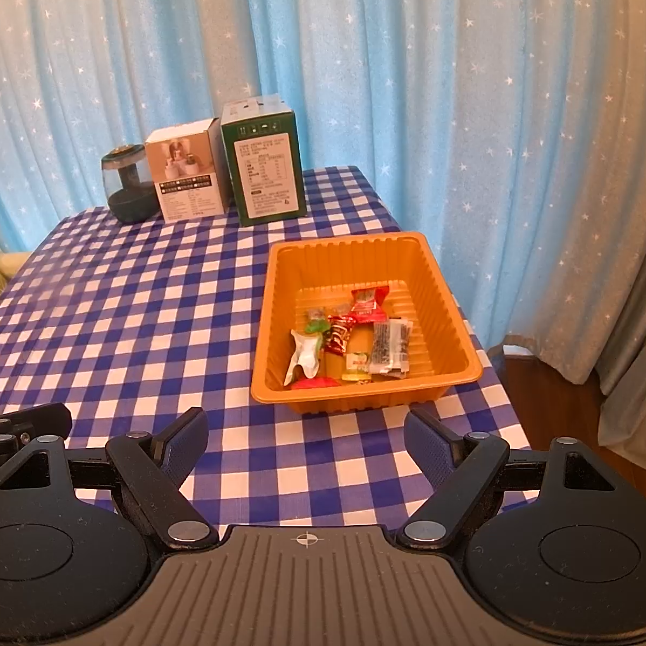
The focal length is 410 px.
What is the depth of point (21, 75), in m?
0.842
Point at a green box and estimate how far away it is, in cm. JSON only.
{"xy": [260, 141], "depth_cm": 63.3}
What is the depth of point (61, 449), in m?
0.076
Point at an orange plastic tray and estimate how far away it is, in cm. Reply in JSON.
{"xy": [317, 272], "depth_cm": 56.1}
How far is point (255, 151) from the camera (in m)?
0.645
